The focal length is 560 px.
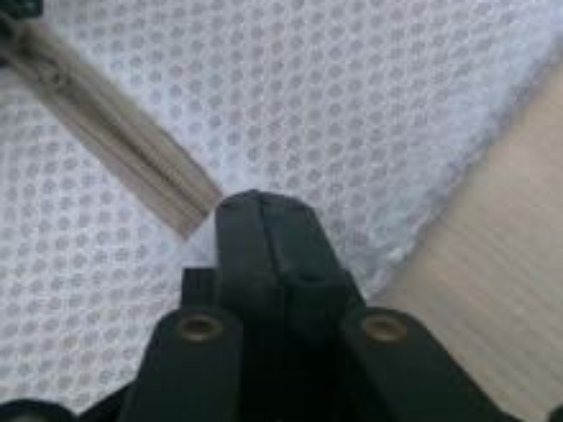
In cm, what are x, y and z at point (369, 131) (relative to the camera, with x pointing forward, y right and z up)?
(11.6, 1.7, 1.6)

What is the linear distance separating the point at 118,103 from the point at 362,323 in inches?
2.97

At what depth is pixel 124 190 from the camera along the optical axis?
4.53 inches

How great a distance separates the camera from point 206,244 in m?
0.11

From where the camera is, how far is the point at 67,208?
115 mm

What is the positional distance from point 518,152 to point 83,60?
0.09 metres

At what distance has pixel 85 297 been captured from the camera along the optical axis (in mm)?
112

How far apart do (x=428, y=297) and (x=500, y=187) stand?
0.03 metres

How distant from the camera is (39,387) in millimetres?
109

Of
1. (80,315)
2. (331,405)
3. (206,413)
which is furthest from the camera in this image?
(80,315)

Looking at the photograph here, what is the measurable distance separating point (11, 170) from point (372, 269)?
0.261 ft

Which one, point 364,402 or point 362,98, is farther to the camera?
point 362,98

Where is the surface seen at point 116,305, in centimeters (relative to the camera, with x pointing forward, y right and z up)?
(11.1, -3.4, -1.9)

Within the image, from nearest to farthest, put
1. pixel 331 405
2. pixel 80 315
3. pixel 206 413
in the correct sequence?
pixel 206 413 < pixel 331 405 < pixel 80 315

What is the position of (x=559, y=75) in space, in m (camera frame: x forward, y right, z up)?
(0.117, 0.054, 0.027)

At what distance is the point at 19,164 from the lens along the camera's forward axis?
11.7 centimetres

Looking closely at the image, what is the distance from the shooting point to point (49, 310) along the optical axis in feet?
0.36

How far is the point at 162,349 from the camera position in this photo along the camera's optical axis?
63mm

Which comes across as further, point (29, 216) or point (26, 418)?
point (29, 216)

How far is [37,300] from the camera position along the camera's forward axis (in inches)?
4.40

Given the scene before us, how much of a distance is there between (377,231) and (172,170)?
43mm

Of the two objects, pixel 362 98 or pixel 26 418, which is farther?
pixel 362 98

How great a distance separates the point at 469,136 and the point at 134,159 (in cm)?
6.8
